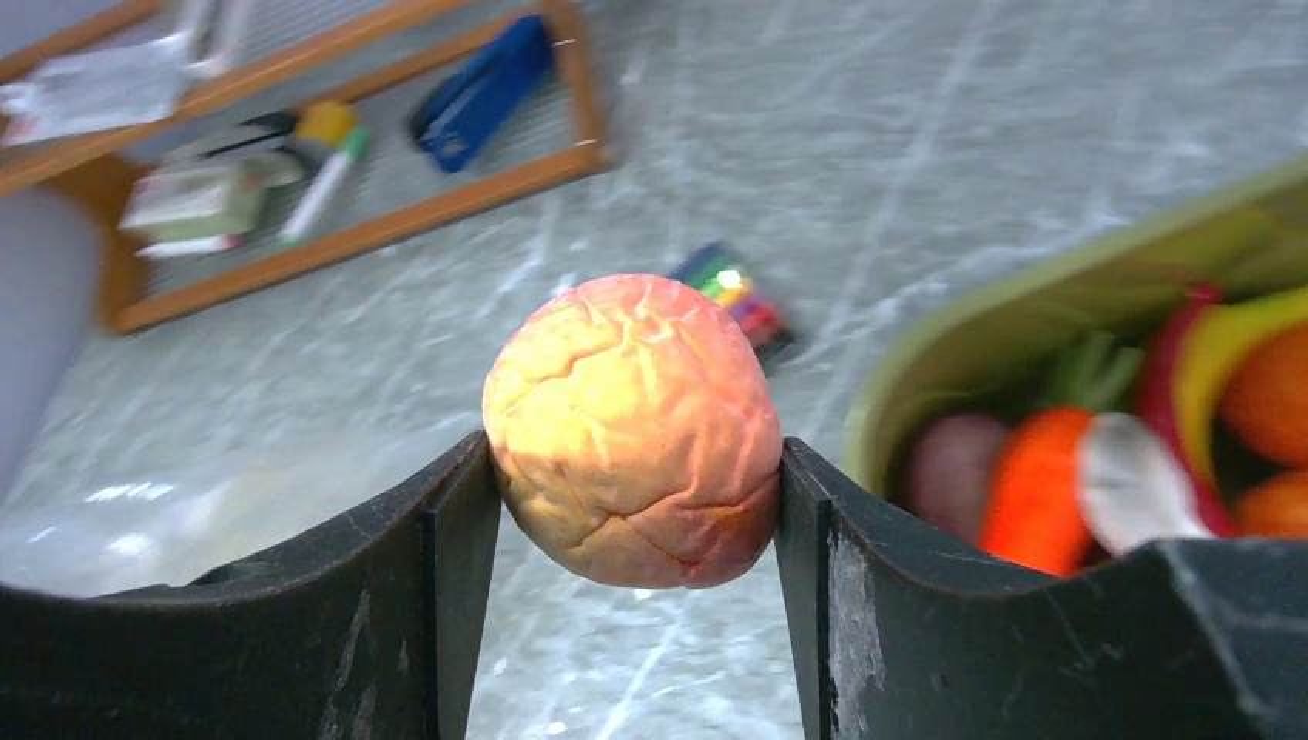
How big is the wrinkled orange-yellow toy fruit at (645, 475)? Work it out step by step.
True size ≈ 6.2 cm
Edge pixels: (592, 281), (676, 586)
Size in pixels = √((676 − 592)² + (586 − 281)²) = 316 px
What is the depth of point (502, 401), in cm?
12.7
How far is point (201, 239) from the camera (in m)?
0.599
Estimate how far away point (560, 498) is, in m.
0.122
